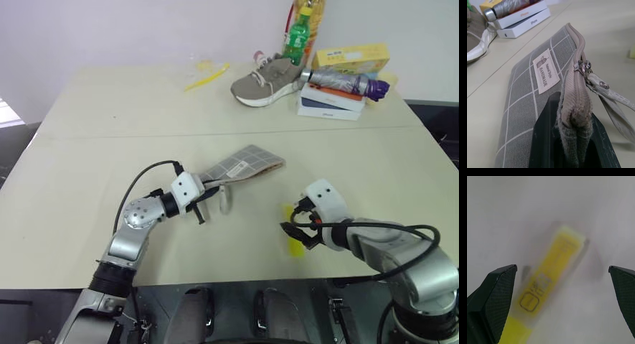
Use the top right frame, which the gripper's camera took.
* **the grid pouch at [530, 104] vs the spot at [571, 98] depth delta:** 61 mm.
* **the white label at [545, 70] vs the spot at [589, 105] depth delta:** 80 mm.
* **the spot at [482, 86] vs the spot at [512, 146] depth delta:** 138 mm.
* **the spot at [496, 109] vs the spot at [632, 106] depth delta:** 90 mm.
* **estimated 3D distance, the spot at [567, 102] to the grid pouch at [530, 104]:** 68 mm.
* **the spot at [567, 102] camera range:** 63 mm.
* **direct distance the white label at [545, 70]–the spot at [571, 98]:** 82 mm.
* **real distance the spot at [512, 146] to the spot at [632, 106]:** 93 mm.
